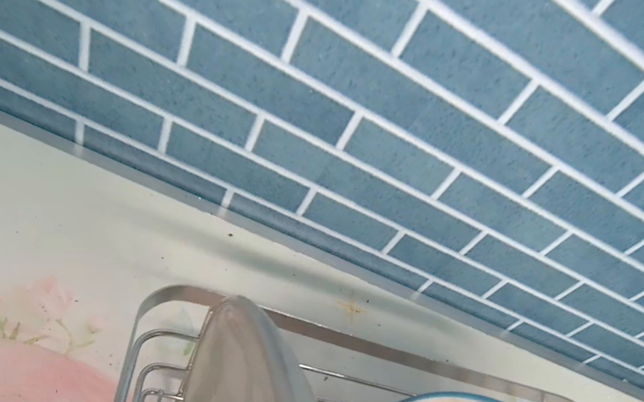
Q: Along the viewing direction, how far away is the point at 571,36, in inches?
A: Looks like 13 in.
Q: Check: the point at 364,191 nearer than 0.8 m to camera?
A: Yes
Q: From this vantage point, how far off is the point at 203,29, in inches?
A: 14 in.
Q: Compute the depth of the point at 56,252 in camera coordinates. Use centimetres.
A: Depth: 34 cm.
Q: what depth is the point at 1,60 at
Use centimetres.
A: The point at 1,60 sits about 39 cm away.
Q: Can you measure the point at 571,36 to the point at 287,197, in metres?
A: 0.24 m or so.
